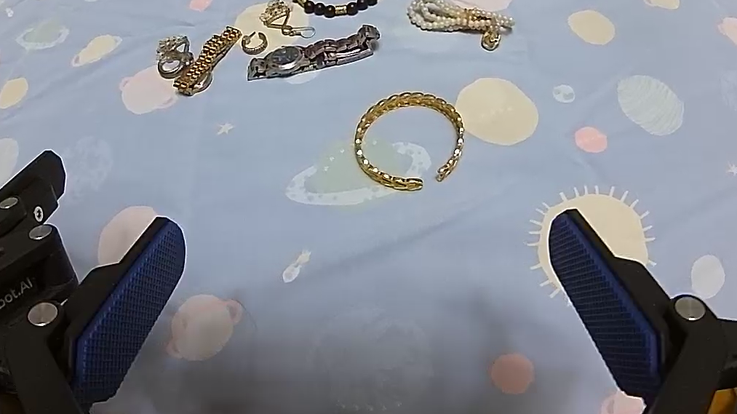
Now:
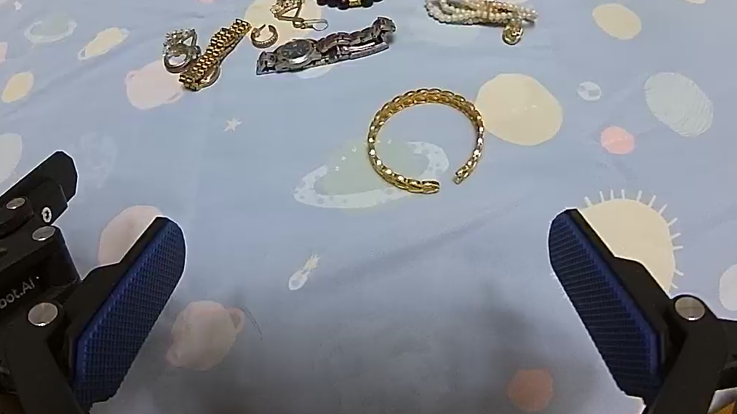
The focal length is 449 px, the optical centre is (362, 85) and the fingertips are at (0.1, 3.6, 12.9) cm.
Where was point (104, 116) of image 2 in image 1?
[99, 120]
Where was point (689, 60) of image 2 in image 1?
[661, 64]
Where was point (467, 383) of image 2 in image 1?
[451, 367]
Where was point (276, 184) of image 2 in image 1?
[268, 183]
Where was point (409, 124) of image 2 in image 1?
[393, 125]
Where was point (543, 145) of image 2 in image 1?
[520, 144]
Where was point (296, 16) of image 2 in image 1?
[284, 24]
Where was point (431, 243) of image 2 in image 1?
[415, 237]
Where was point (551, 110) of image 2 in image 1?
[528, 112]
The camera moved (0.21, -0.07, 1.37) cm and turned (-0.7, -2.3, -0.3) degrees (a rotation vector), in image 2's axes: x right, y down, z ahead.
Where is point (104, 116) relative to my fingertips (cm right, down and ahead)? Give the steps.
Match in image 1: (99, 120)
Lens distortion: too large to triangulate
Depth by eye ≈ 25.7 cm
Right of the camera ≈ -16.8 cm
Down from the camera ≈ 2.0 cm
From the fingertips = (right, down, depth) - fingertips = (-16.8, 2.0, 25.7) - (0.1, 3.6, 12.9) = (-16.9, -1.6, 12.8) cm
Between the fingers? no
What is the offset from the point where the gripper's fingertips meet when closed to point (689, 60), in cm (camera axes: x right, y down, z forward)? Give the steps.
Match in image 1: (661, 64)
Lens distortion: too large to triangulate
Depth by eye ≈ 23.1 cm
Right of the camera ≈ 20.9 cm
Down from the camera ≈ -1.6 cm
From the fingertips = (right, down, depth) - fingertips = (20.9, -1.6, 23.1) - (0.1, 3.6, 12.9) = (20.8, -5.2, 10.2) cm
Between the fingers? no
